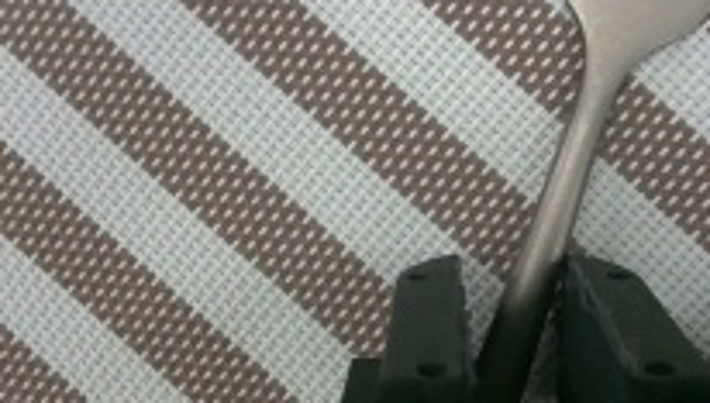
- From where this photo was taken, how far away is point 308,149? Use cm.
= 11.5
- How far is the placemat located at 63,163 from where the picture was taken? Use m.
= 0.123
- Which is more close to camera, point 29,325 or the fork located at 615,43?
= fork located at 615,43
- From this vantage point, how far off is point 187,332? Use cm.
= 11.9
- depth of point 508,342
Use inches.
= 3.5
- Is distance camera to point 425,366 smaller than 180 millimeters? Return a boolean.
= true
